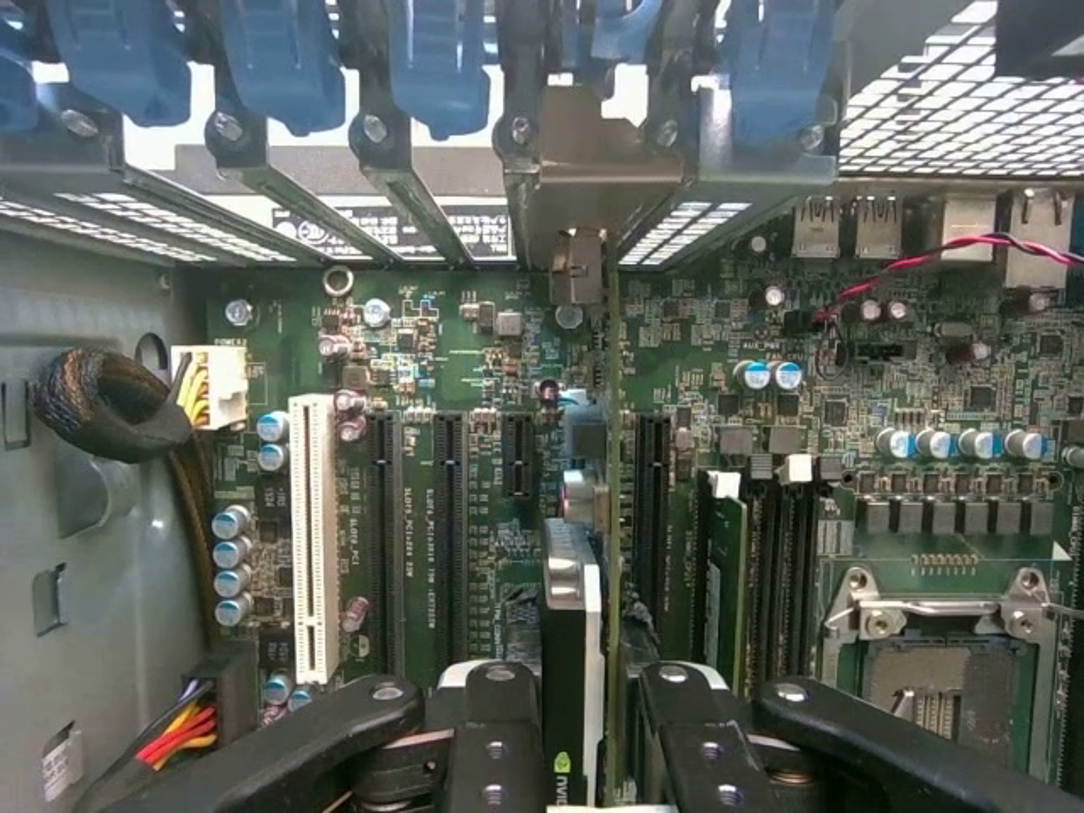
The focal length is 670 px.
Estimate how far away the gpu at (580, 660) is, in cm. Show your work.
Real span ~ 1.1 cm
Endpoints: (542, 660), (603, 660)
Span in pixels = 603 - 542 = 61 px
Depth = focal length * real span / span in pixels = 670 * 1.1 / 61 = 12.1 cm
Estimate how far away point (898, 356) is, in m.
0.204
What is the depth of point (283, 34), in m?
0.077
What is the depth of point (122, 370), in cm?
16.1
